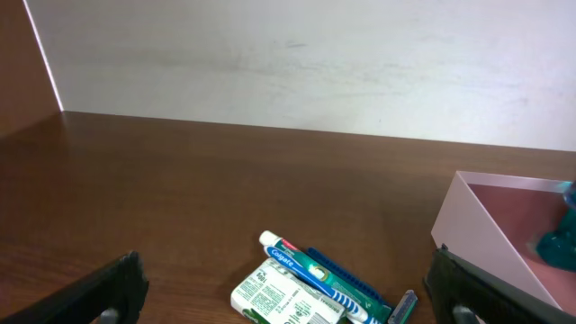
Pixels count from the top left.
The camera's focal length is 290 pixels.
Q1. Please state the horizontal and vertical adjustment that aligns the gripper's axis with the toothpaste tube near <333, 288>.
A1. 4.1 cm to the right and 15.0 cm down.

